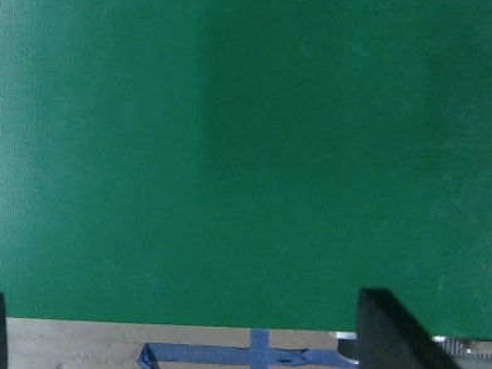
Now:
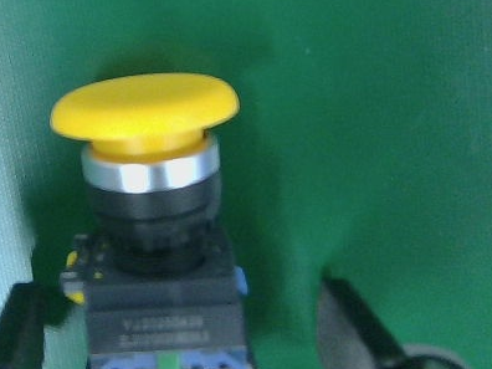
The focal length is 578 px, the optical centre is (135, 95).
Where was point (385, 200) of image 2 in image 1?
[354, 152]
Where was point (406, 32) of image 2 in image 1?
[379, 56]
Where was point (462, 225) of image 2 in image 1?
[397, 175]
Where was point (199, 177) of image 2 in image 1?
moved
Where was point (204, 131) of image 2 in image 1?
moved
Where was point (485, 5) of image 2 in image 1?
[425, 49]
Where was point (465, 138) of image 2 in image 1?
[405, 123]
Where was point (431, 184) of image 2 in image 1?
[382, 147]
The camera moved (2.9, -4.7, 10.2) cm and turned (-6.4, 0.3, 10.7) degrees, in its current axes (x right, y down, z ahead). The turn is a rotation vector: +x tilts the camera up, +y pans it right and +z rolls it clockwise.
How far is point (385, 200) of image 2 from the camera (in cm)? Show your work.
Match in image 1: (354, 152)
Lens distortion: small
With the camera's turn undone = (354, 152) rotated by (6.4, -0.3, -10.7) degrees = (351, 46)
Disparity in y = 46 - 200 = -154 px
Pixels from centre = 46 - 95 = -49 px
Depth = (focal length × move down - pixels from centre × move ahead) / disparity = (578 × (-4.7) - (-49) × 10.2) / (-154) = (-2716.6 - (-499.8)) / (-154) = -2216.8 / (-154) = 14.4 cm
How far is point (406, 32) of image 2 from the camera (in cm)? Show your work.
Match in image 1: (379, 56)
Lens distortion: small
With the camera's turn undone = (379, 56) rotated by (6.4, -0.3, -10.7) degrees = (362, -55)
Disparity in y = -55 - 32 = -87 px
Pixels from centre = -55 - 95 = -150 px
Depth = (focal length × move down - pixels from centre × move ahead) / disparity = (578 × (-4.7) - (-150) × 10.2) / (-87) = (-2716.6 - (-1530)) / (-87) = -1186.6 / (-87) = 13.6 cm
